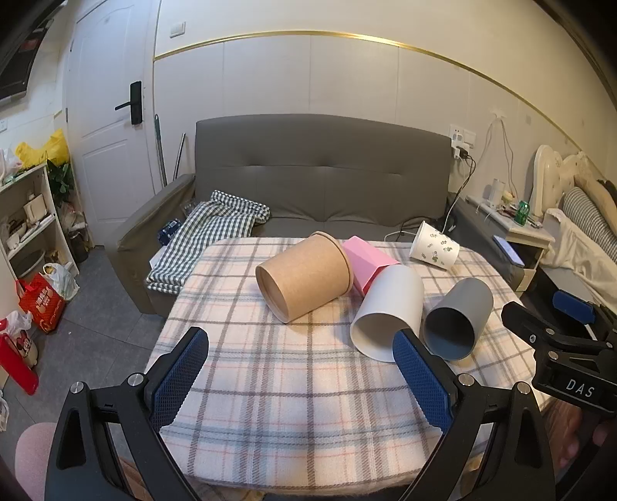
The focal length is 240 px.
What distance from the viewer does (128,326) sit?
0.833 m

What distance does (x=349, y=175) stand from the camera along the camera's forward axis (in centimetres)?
91.0

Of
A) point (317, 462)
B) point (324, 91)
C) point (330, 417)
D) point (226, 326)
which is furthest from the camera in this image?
point (324, 91)

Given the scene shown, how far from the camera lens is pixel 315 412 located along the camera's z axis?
186mm

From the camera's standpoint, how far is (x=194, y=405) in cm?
18.0

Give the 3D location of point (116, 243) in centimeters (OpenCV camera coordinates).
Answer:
(-56.5, -6.2, 57.2)

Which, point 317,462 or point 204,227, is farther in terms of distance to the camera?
point 204,227

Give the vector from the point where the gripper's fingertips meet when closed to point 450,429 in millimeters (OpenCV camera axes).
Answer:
(42, 11, -87)

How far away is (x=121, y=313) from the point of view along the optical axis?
88.5cm

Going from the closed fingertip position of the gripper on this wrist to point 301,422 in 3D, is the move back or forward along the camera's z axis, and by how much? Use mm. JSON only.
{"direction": "forward", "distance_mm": 47}

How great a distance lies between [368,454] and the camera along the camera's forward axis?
0.148 metres

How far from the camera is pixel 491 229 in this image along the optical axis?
70.7 centimetres

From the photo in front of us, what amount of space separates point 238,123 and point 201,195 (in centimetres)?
36.4

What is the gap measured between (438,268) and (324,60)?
3.166 feet

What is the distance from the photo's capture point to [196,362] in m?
0.091

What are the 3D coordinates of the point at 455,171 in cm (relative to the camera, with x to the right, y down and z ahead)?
(80.0, -47.4, 96.3)

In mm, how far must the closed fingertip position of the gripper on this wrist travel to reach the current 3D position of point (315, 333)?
144

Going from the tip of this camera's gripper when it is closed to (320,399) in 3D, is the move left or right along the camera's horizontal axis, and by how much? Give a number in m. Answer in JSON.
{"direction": "right", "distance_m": 0.020}

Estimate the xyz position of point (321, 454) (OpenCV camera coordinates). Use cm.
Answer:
(1.9, 15.9, 15.1)

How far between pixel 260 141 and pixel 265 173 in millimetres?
139

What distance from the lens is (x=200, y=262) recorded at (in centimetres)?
37.4

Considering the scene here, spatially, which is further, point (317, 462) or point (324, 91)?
point (324, 91)

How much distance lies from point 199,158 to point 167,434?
1.048 meters

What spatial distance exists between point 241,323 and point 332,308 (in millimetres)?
117

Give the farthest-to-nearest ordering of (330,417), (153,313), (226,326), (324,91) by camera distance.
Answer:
(324,91)
(153,313)
(226,326)
(330,417)

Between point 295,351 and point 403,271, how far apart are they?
0.153m

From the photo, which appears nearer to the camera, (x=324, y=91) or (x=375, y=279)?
(x=375, y=279)
